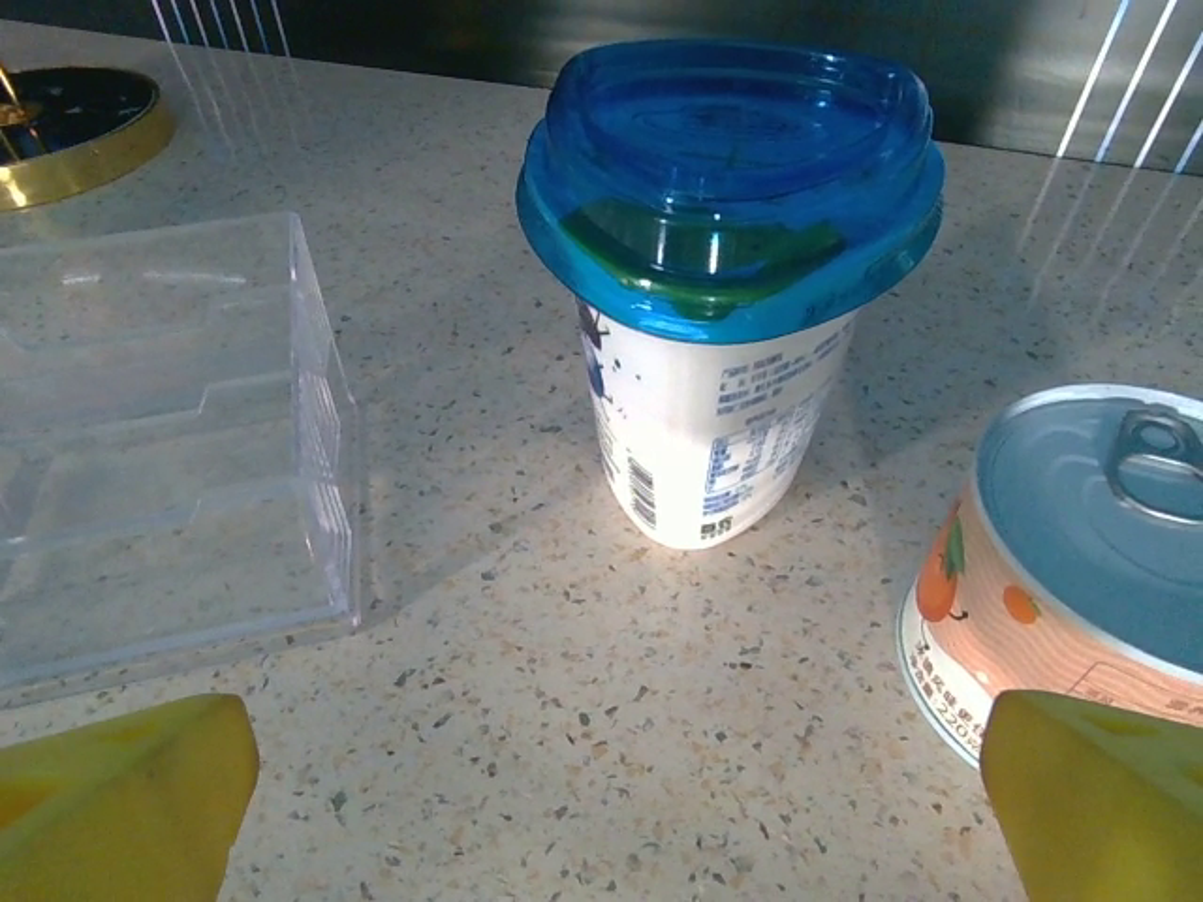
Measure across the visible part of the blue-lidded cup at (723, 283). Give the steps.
Actual size ≈ 12.8 cm
Endpoints: (706, 545), (739, 45)
Size in pixels = sqrt((739 - 706)^2 + (545 - 45)^2) = 501 px
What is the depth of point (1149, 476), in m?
0.152
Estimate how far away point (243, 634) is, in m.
0.197
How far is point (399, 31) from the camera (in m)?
0.485
